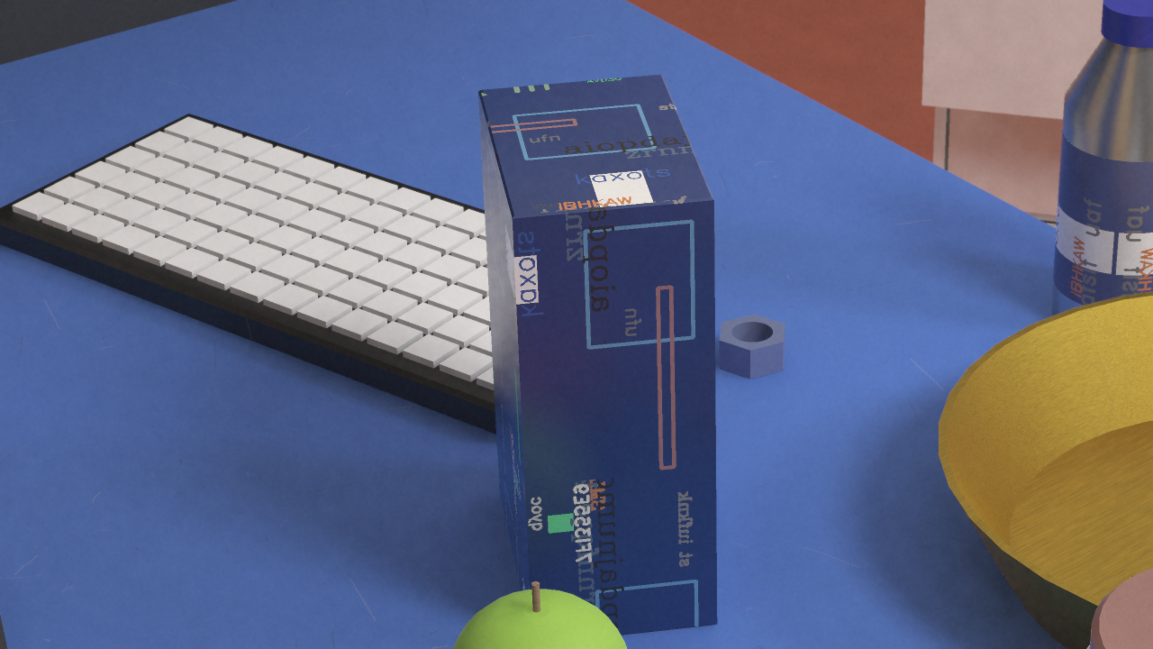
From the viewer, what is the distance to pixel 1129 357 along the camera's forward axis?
1.053 metres

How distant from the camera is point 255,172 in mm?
1239

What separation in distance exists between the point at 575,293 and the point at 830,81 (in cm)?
245.1

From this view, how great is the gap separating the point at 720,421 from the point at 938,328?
11.5 cm

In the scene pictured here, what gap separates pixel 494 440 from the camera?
41.91 inches

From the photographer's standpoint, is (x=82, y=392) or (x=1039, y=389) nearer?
(x=1039, y=389)

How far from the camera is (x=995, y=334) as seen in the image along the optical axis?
1124 millimetres

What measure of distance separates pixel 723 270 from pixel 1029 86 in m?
1.247

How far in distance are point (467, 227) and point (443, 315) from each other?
77mm

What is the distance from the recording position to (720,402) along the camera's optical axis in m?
1.084

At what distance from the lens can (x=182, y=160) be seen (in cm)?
125.3

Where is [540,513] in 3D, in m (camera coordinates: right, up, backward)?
(-0.012, -0.063, -0.920)

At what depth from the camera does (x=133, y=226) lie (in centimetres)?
119.5

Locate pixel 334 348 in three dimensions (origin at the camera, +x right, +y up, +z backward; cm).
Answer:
(-9.7, -1.0, -110.5)

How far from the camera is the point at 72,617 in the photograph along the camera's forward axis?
969 mm

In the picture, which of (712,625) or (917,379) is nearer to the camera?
(712,625)

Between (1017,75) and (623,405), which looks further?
(1017,75)
